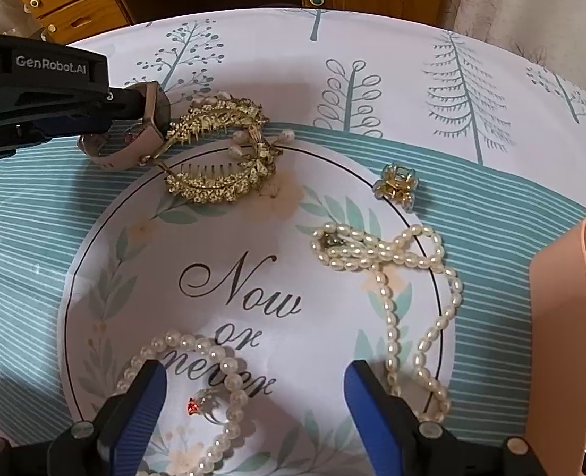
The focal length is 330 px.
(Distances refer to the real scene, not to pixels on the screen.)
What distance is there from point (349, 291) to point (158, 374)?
0.288ft

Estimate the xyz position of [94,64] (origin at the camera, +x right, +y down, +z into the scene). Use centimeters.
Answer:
(-7.5, -7.3, 9.9)

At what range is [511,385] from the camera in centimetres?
12.1

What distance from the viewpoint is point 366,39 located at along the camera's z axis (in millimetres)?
213

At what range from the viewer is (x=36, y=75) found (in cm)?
7.1

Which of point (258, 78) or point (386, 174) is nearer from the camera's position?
point (386, 174)

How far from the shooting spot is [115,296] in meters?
0.150

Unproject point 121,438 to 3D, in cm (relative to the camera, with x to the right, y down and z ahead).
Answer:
(-4.1, 4.8, 6.0)

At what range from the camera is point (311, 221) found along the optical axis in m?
0.157

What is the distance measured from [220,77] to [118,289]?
0.506 ft

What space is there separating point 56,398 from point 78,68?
16.8cm

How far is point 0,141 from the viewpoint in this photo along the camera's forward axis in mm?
118

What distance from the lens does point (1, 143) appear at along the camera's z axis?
4.67 inches

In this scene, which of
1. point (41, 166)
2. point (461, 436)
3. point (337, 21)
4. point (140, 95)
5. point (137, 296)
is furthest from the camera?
point (337, 21)

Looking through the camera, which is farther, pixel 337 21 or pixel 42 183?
pixel 337 21

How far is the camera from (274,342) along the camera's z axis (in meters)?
0.137

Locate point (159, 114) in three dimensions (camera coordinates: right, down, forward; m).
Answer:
(-0.078, -0.078, 0.177)

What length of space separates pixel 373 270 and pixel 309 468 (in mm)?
93

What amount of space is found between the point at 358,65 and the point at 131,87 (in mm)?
150

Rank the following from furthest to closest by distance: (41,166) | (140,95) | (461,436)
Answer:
1. (41,166)
2. (140,95)
3. (461,436)

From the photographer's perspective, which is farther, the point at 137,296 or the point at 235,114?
the point at 235,114

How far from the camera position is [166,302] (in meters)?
0.147

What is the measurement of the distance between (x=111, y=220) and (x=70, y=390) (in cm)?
10.0
